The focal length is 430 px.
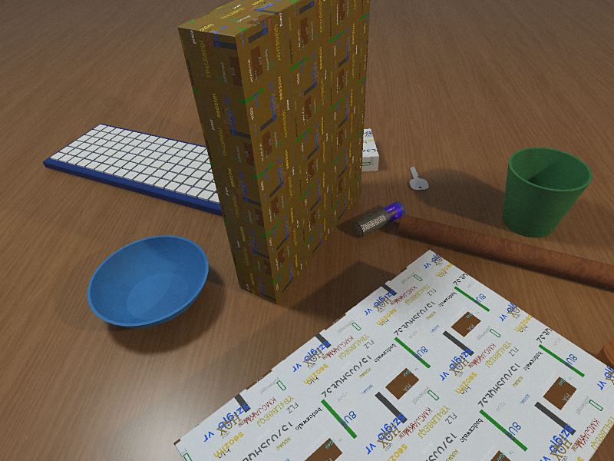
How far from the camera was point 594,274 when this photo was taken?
1.502 ft

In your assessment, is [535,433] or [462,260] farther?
[462,260]

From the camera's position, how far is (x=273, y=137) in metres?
0.358

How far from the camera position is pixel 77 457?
1.196ft

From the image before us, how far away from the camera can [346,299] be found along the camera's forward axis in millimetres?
474

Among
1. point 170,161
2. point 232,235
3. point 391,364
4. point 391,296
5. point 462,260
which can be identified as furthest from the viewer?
point 170,161

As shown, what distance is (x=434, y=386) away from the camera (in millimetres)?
337

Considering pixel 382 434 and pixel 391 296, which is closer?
pixel 382 434

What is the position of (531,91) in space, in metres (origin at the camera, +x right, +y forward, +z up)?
(0.426, 0.812, 0.264)

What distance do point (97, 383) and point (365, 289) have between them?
28.9 cm

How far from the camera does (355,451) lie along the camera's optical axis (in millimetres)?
304

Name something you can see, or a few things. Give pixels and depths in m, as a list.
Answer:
- bowl [148, 281]: 0.501 m
- key [417, 182]: 0.617 m
- battery [378, 219]: 0.540 m
- box [280, 126]: 0.361 m

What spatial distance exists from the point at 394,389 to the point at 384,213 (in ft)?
0.840

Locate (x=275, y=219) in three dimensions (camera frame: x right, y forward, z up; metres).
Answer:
(-0.030, 0.407, 0.011)

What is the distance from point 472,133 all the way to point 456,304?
0.418 meters

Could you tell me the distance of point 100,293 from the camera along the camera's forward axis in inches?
18.26

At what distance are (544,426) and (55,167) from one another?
72.4 centimetres

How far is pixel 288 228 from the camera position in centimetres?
43.7
